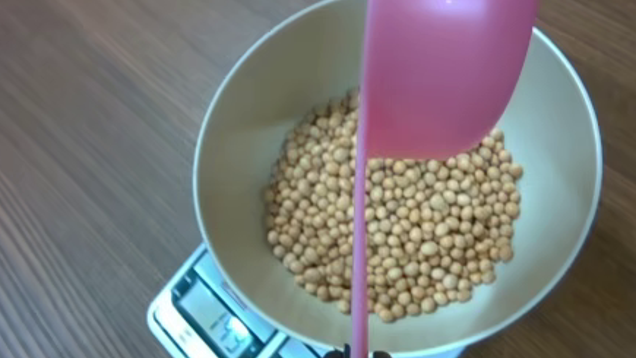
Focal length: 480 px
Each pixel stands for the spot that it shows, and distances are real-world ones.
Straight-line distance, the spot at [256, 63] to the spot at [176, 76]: 0.162 metres.
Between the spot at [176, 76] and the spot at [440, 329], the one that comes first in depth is the spot at [440, 329].
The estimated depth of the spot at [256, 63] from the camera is 0.233 metres.
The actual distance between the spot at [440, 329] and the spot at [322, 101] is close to 0.139 metres.
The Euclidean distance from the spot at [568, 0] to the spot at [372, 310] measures 0.255 metres.
